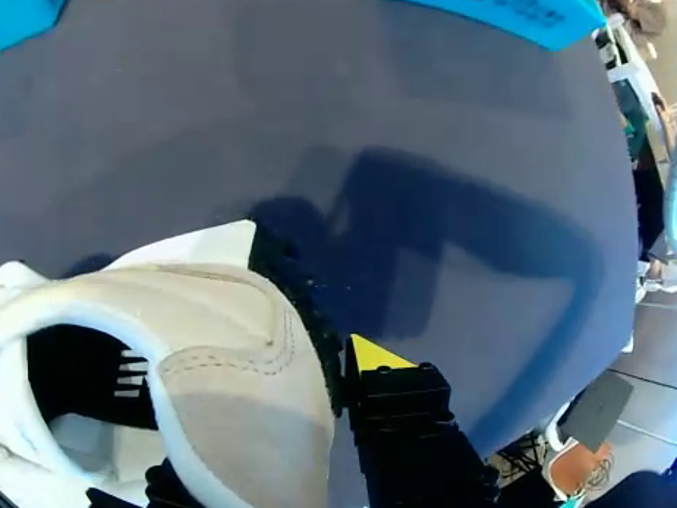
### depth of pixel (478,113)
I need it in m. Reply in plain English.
The camera is separated from pixel (478,113) by 0.316m.

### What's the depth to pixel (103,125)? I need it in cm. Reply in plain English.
The estimated depth of pixel (103,125) from the camera is 20.7cm.

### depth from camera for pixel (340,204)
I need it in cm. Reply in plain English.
The distance from the camera to pixel (340,204) is 27.5cm.

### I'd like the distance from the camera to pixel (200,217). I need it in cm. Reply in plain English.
Pixel (200,217) is at a depth of 24.1cm.

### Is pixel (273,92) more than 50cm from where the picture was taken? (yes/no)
no

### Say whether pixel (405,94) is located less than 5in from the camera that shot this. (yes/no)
no

